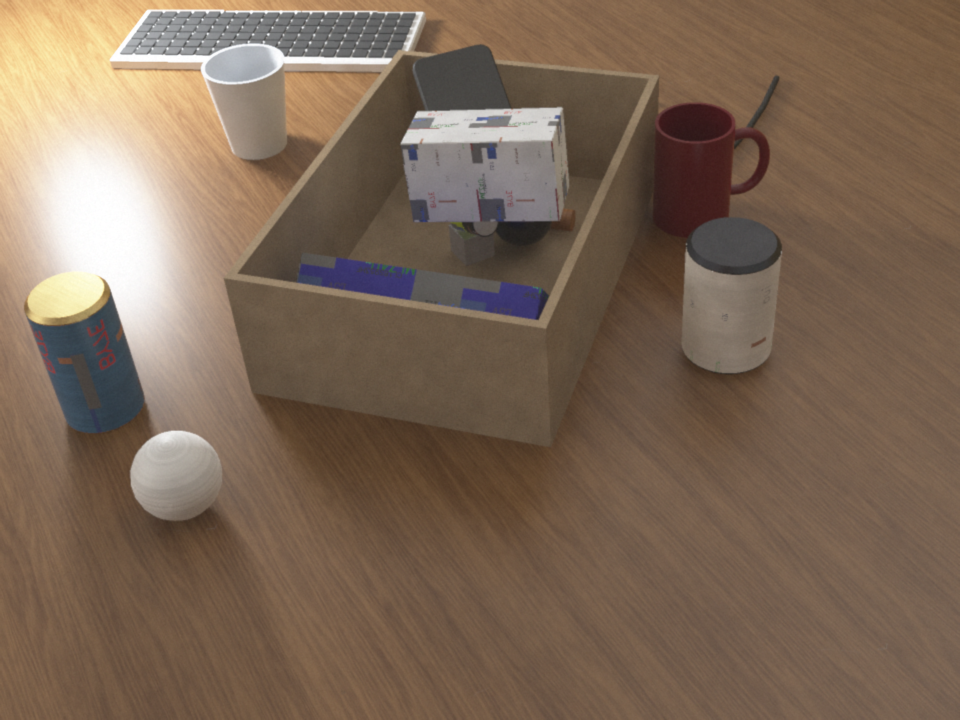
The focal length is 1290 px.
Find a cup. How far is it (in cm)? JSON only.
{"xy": [249, 101], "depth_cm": 130.4}
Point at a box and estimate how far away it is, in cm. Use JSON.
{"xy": [486, 165], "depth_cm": 105.7}
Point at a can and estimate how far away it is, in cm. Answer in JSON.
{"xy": [730, 294], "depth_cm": 99.7}
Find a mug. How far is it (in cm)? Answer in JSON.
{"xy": [698, 166], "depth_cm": 115.0}
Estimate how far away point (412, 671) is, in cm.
85.4
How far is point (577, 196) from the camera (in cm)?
126.1
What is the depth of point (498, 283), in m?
1.012
